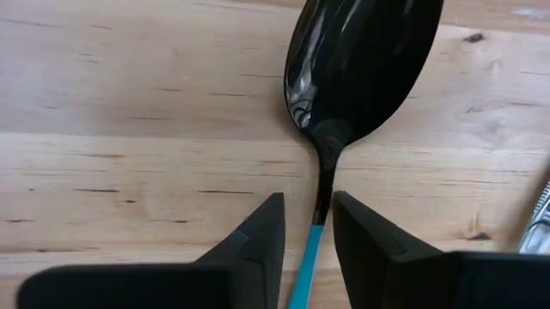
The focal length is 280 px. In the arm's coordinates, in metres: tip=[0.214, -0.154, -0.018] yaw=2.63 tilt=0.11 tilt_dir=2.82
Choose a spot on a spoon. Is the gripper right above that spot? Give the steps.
Spoon: at (361, 59)
Where the gripper would land: (309, 203)
Gap right in the image: about 0.013 m
Gap up in the image: about 0.053 m
Image right, in the arm's axes = (cos(yaw), sin(yaw)) = (cos(2.63), sin(2.63)) = (-0.872, 0.490)
Image up, in the arm's axes = (-sin(yaw), cos(yaw)) = (-0.490, -0.872)
Move = gap right * image right + gap up * image up = 0.013 * (-0.872, 0.490) + 0.053 * (-0.490, -0.872) = (-0.037, -0.040) m
New position = tip + move = (0.214, -0.154) + (-0.037, -0.040) = (0.177, -0.194) m
Distance to move = sqrt((-0.037)^2 + (-0.040)^2) = 0.054 m
Lined up (within 0.02 m)? 0.054 >= 0.02, so no
